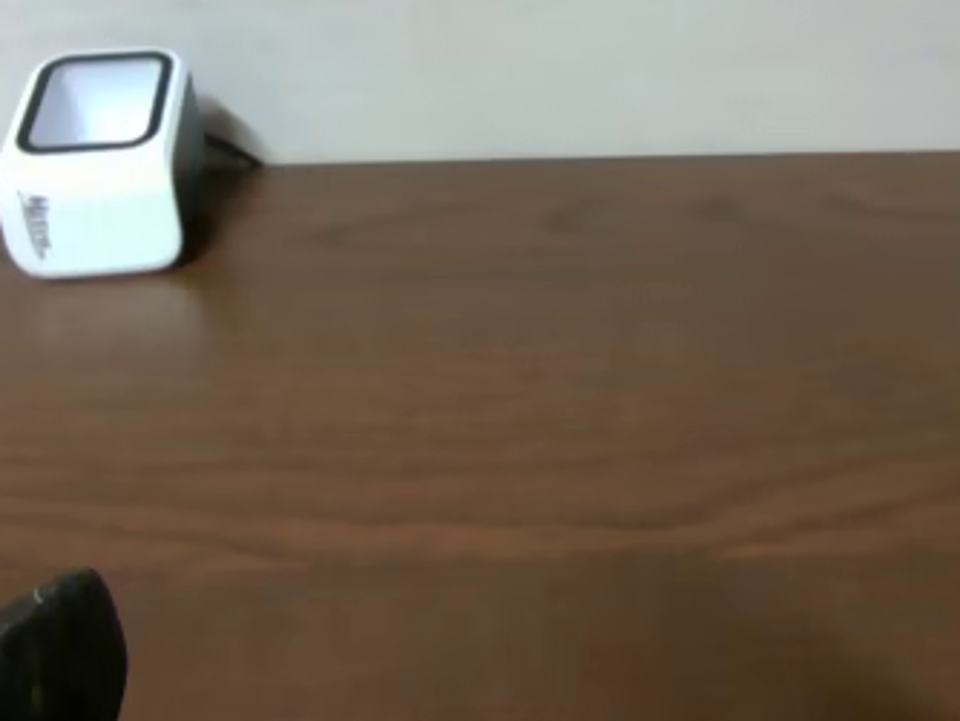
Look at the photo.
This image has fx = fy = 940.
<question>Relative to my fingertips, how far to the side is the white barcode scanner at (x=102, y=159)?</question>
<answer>23.8 cm left.</answer>
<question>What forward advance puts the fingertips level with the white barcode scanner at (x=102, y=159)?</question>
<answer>37.6 cm ahead.</answer>
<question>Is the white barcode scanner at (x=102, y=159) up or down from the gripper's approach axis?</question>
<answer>Move down.</answer>
